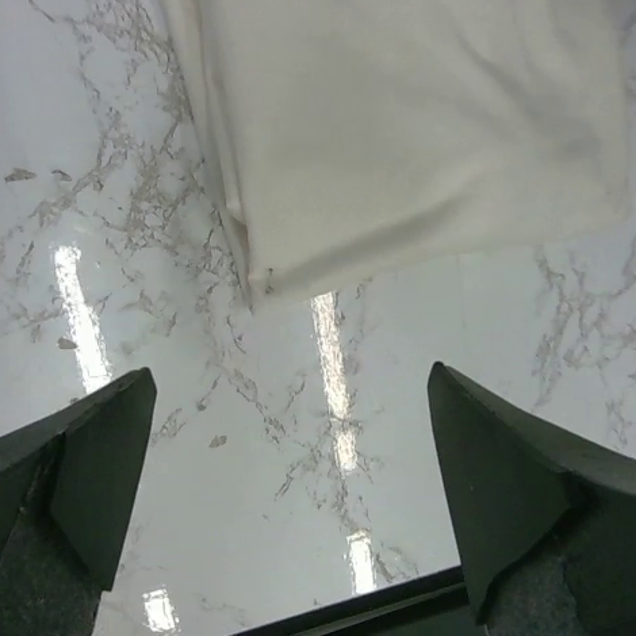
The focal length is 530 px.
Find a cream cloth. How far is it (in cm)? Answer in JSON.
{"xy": [384, 127], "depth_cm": 27.2}
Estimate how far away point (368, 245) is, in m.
0.29
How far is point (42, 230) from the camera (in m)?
0.28
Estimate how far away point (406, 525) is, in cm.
36.4
